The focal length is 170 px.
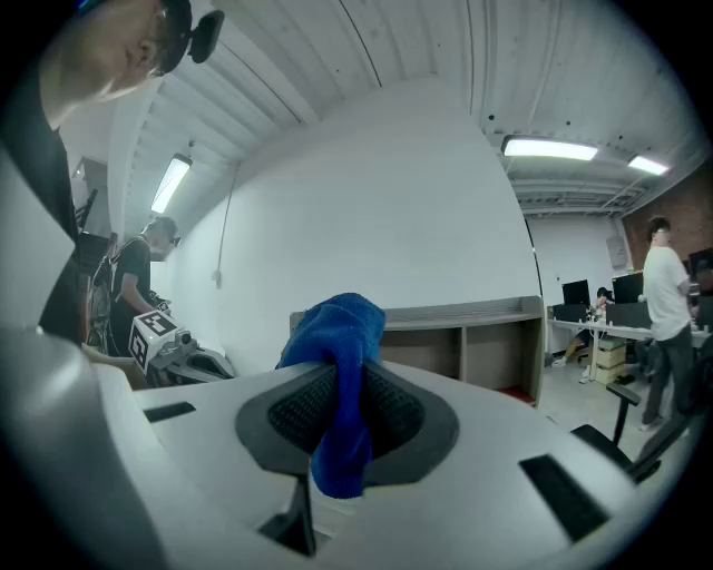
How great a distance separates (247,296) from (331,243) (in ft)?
2.300

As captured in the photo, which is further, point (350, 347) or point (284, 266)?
point (284, 266)

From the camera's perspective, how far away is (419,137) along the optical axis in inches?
27.35

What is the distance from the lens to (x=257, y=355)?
3.015 feet

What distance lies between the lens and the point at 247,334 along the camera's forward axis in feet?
3.187

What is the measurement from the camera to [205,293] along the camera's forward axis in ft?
4.263

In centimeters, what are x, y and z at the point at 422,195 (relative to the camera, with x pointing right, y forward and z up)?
(28.6, 65.8, 36.9)

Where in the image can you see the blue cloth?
(340, 334)

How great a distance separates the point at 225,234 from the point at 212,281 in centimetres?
44.5

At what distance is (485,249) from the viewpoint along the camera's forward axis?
54.0 centimetres

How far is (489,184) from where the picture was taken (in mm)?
548

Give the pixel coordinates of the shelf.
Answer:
(468, 317)

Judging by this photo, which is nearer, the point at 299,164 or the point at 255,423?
the point at 255,423

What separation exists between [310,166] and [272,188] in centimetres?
34.8

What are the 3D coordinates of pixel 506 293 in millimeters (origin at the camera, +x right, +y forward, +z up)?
(543, 492, -47)

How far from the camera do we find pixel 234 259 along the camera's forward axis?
113.7cm

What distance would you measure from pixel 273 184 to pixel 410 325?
130.1 centimetres

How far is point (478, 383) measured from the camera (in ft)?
1.571
